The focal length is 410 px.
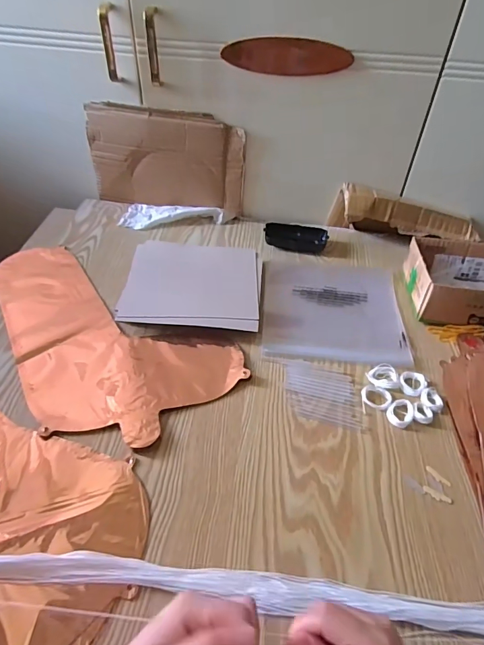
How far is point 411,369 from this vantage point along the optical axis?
0.535 m

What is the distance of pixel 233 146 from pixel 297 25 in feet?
0.725

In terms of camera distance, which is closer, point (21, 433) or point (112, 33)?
point (21, 433)

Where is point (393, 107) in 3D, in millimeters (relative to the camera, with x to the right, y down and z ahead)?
(246, -350, 645)

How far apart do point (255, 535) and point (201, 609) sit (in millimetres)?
147

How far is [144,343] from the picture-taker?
0.552 metres

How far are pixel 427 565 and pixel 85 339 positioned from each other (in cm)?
46.2

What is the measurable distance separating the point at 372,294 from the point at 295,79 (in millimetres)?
360

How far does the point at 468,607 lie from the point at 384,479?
119mm

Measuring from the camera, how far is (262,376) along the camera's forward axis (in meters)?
0.520

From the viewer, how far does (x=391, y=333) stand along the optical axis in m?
0.577

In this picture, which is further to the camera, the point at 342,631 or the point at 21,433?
the point at 21,433

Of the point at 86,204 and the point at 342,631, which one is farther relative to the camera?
the point at 86,204

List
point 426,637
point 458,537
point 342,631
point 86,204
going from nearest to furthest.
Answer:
point 342,631 → point 426,637 → point 458,537 → point 86,204

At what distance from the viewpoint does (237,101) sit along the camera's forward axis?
0.651 metres

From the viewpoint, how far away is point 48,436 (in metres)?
0.450

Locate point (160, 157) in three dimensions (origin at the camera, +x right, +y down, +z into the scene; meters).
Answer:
(-0.148, -0.300, 0.732)

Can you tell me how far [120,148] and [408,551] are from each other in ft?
2.410

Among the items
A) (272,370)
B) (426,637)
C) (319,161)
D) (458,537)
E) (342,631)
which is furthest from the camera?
(319,161)

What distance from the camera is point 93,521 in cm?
39.2

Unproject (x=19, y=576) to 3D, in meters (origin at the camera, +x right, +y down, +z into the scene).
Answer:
(-0.189, 0.217, 0.359)

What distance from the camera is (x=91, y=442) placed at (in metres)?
0.451

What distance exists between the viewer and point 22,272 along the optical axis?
632 millimetres
